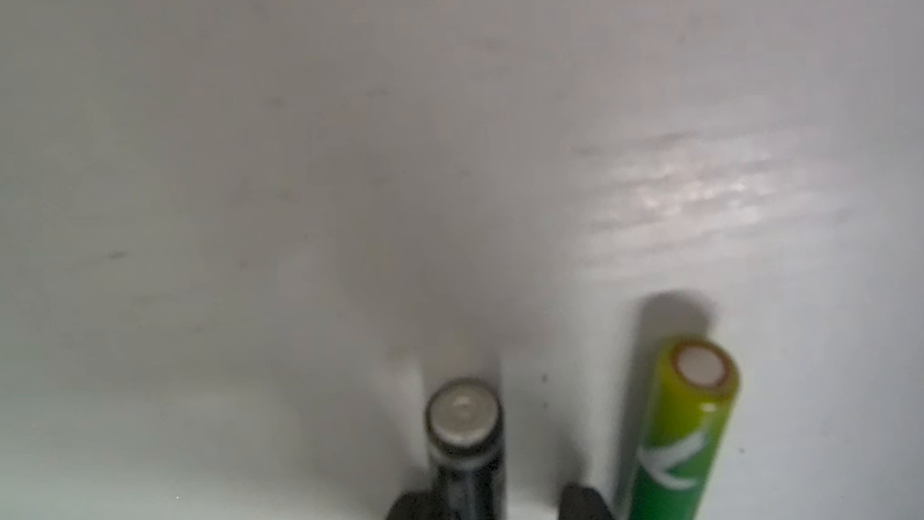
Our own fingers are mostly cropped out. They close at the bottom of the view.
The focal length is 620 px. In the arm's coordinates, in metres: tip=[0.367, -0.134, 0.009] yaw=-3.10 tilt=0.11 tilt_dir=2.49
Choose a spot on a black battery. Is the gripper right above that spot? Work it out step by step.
Black battery: at (468, 504)
Spot straight below the gripper: (506, 519)
Error right in the picture ≈ -0.005 m
Error up in the picture ≈ 0.016 m
Picture right, in the arm's axes = (cos(yaw), sin(yaw)) = (cos(-3.10), sin(-3.10)) = (-0.999, -0.042)
Picture up, in the arm's axes = (-sin(yaw), cos(yaw)) = (0.042, -0.999)
Move = error right * picture right + error up * picture up = -0.005 * (-0.999, -0.042) + 0.016 * (0.042, -0.999) = (0.006, -0.016) m
Target = tip + move = (0.367, -0.134) + (0.006, -0.016) = (0.373, -0.150) m
Distance to move = sqrt(0.006^2 + (-0.016)^2) = 0.017 m
Lined up (within 0.02 m)? 0.017 < 0.02, so yes
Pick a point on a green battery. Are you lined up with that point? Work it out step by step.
Green battery: at (679, 463)
Spot straight below the gripper: (506, 519)
Error right in the picture ≈ 0.021 m
Error up in the picture ≈ 0.023 m
Picture right, in the arm's axes = (cos(yaw), sin(yaw)) = (cos(-3.10), sin(-3.10)) = (-0.999, -0.042)
Picture up, in the arm's axes = (-sin(yaw), cos(yaw)) = (0.042, -0.999)
Move = error right * picture right + error up * picture up = 0.021 * (-0.999, -0.042) + 0.023 * (0.042, -0.999) = (-0.020, -0.024) m
Target = tip + move = (0.367, -0.134) + (-0.020, -0.024) = (0.347, -0.158) m
Distance to move = sqrt((-0.020)^2 + (-0.024)^2) = 0.031 m
Lined up (within 0.02 m)? 0.031 >= 0.02, so no
